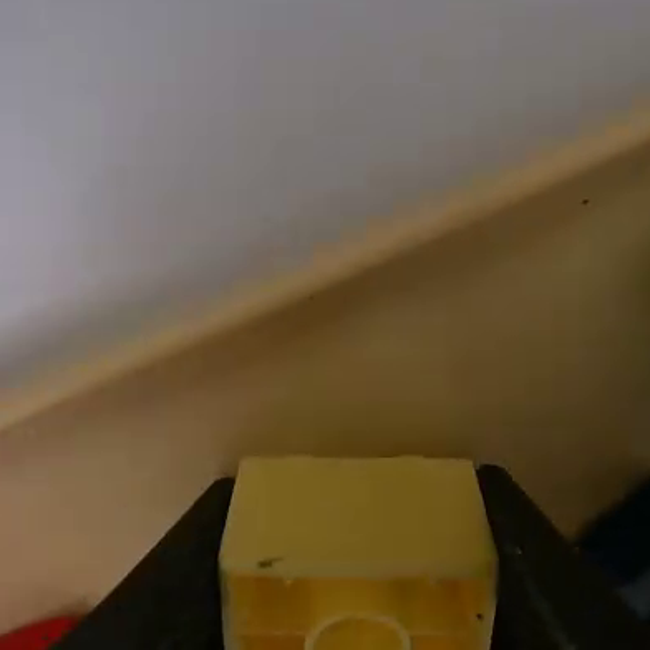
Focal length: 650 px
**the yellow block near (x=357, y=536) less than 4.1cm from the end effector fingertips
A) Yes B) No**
A)

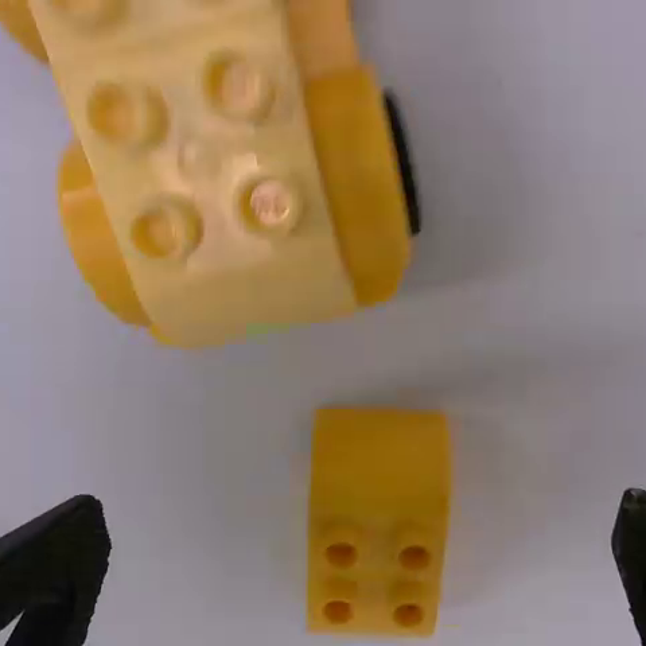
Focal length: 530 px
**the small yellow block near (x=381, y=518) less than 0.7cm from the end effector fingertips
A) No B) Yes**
A)

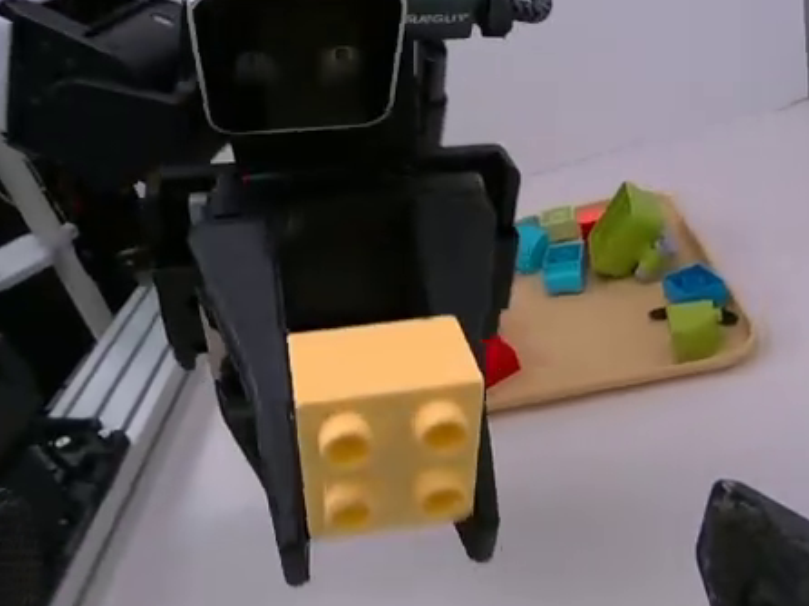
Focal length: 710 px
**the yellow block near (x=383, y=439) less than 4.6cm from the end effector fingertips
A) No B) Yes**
B)

